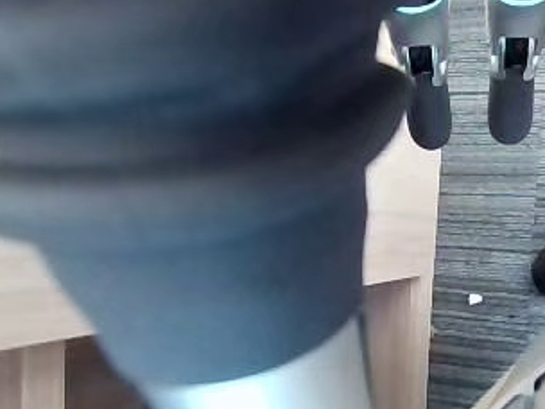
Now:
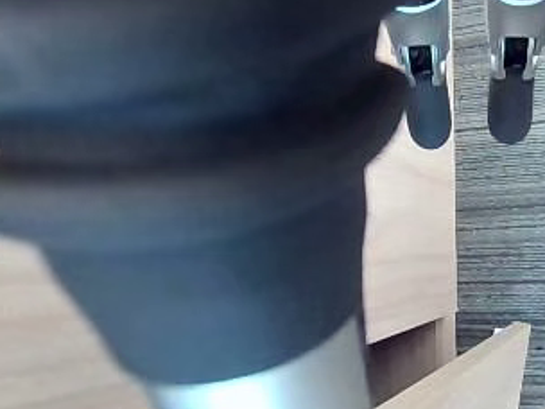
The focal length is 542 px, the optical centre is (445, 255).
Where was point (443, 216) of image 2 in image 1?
[428, 178]
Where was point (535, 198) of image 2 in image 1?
[520, 168]
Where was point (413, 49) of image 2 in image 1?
on the gripper
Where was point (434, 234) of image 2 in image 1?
[417, 195]
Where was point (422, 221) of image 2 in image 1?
[405, 181]
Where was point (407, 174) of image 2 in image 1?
hidden
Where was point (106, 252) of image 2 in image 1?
on the gripper
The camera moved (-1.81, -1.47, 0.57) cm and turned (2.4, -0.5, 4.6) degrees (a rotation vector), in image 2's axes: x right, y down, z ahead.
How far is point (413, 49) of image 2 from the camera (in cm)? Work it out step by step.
Match in image 1: it moves with the camera, so can't triangulate
Depth: about 15.1 cm
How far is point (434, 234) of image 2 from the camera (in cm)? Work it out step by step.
Match in image 1: (417, 195)
Lens distortion: small
Without the rotation = (417, 195) rotated by (-2.4, 0.5, -4.6) degrees = (418, 220)
Shift in x = 418 - 434 = -16 px
Pixels from centre = 418 - 445 = -27 px
Depth = (focal length * move right - pixels from centre * move ahead) / shift = (542 * (-1.81) - (-27) * 0.57) / (-16) = (-981.02 - (-15.39)) / (-16) = -965.63 / (-16) = 60.4 cm
